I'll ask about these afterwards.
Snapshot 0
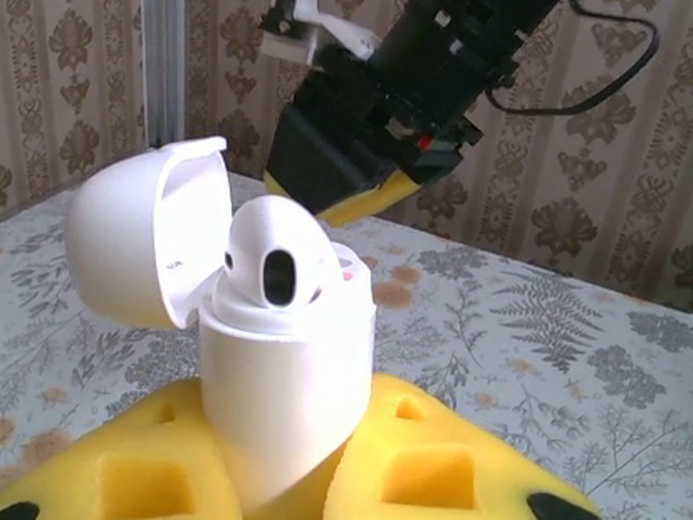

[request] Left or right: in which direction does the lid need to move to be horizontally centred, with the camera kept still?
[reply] right
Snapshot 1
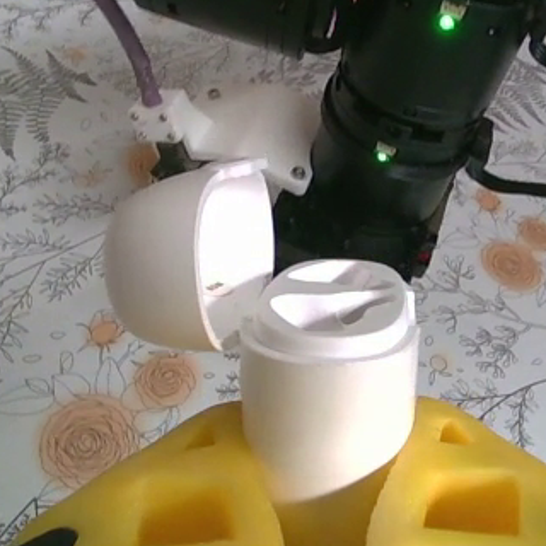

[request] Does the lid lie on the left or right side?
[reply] left
